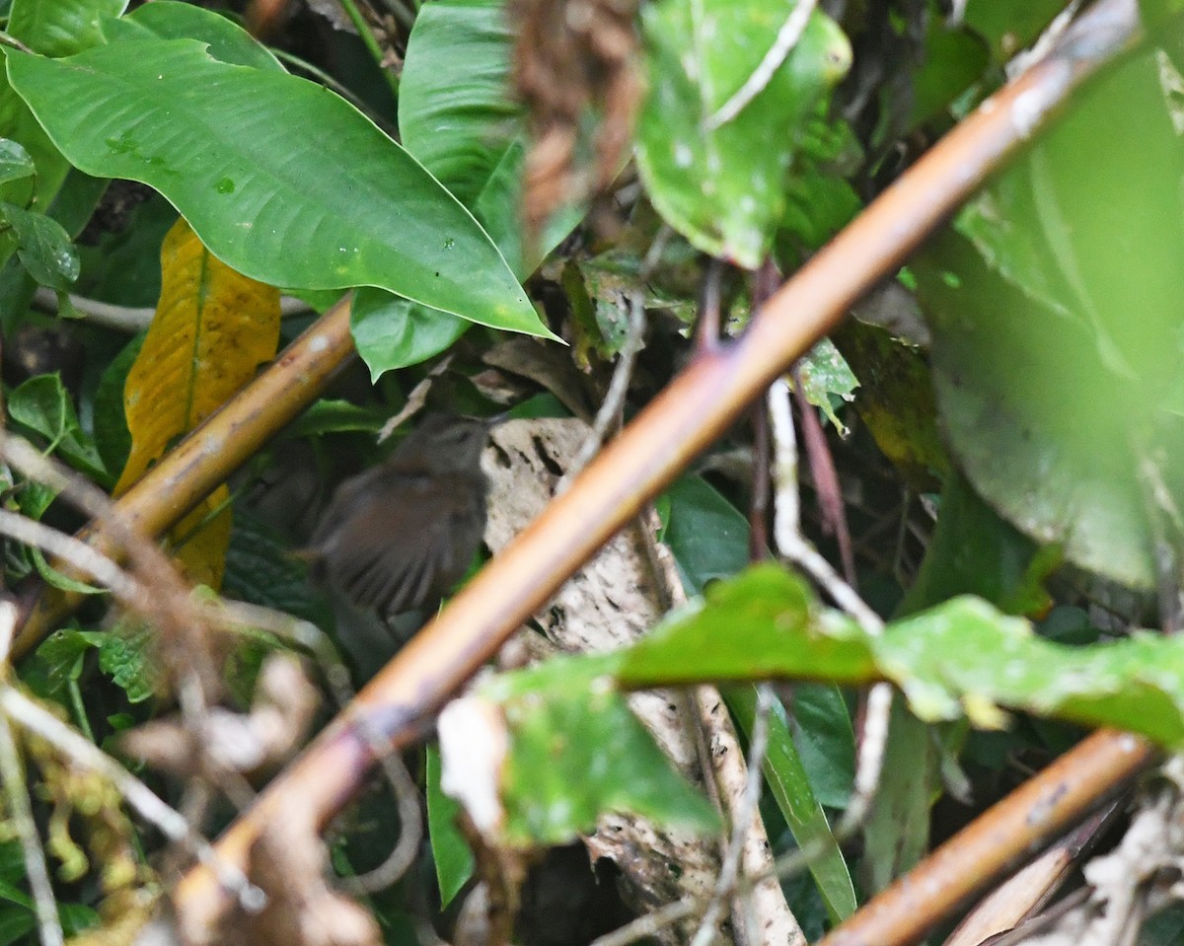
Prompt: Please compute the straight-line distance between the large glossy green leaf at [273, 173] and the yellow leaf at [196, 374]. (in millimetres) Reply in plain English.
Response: I get 198 millimeters.

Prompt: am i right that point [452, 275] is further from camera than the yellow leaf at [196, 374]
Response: no

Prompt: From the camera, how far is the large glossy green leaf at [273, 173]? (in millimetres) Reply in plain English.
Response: I'd estimate 917 millimeters.

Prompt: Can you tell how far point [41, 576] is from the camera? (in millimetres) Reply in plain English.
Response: I'd estimate 992 millimeters.

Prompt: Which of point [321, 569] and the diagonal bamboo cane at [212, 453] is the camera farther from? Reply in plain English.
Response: I think point [321, 569].

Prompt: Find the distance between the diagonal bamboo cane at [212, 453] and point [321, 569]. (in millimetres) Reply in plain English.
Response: Around 188 millimeters, point to point.

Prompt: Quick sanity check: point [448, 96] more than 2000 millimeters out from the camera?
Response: no

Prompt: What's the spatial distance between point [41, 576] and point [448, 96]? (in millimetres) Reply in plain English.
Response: I get 340 millimeters.

